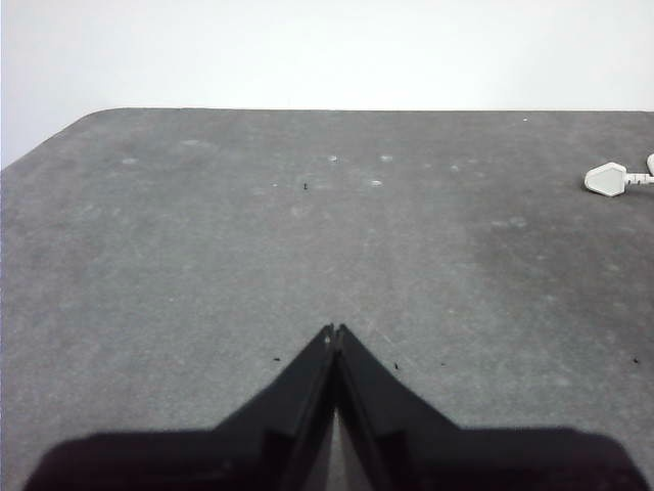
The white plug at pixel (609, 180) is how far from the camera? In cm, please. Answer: approx. 46.4 cm
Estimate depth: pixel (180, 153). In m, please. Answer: approx. 0.553 m
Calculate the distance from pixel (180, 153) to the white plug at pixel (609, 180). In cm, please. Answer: approx. 46.7 cm
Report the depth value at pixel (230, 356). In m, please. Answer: approx. 0.280 m
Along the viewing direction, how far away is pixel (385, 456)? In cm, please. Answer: approx. 6.7 cm
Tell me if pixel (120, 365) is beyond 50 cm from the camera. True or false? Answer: false
